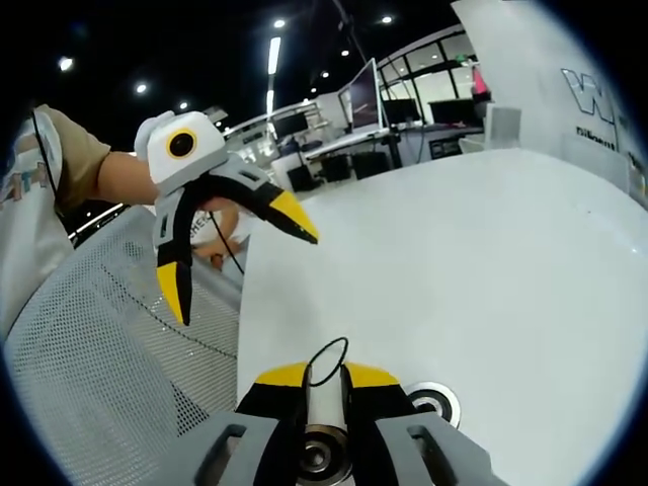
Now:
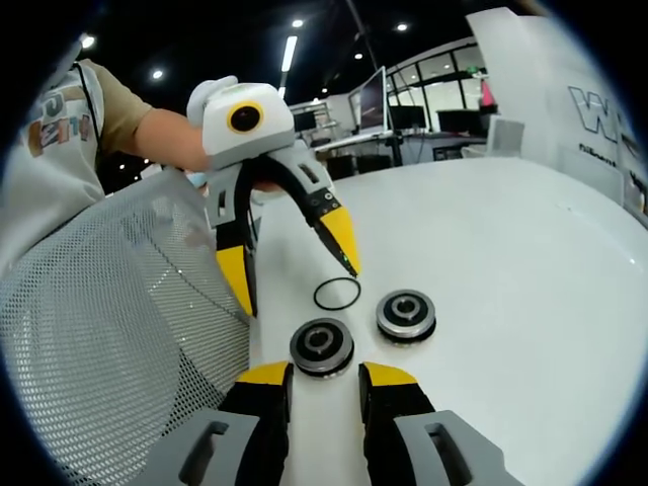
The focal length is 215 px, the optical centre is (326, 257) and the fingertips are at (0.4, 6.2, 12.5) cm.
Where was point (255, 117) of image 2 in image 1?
[190, 142]
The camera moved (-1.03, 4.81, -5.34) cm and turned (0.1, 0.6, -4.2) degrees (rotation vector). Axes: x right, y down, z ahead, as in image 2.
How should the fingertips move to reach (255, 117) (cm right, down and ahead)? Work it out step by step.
In image 1: (190, 142)
Lens distortion: too large to triangulate
Estimated depth ≈ 13.4 cm
Right of the camera ≈ -5.5 cm
Down from the camera ≈ -10.8 cm
From the fingertips = (right, down, depth) - fingertips = (-5.5, -10.8, 13.4) - (0.4, 6.2, 12.5) = (-5.9, -17.0, 0.9) cm
Would the fingertips close on that exact spot? no
